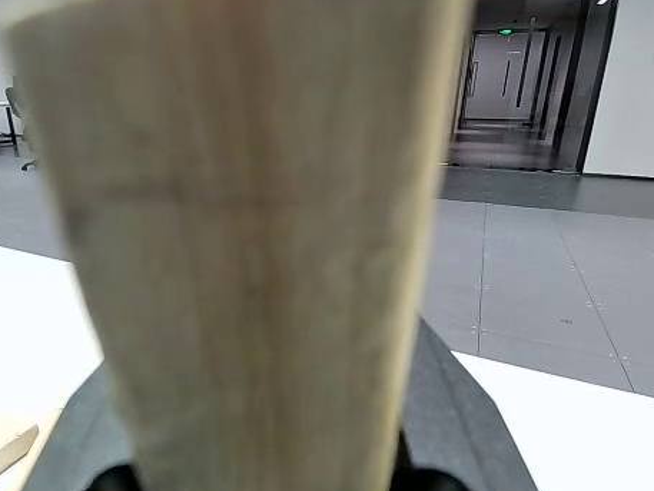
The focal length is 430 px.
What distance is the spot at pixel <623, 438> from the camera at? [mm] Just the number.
339

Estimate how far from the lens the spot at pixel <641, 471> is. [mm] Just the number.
310

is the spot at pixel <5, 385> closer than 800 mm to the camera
Yep.

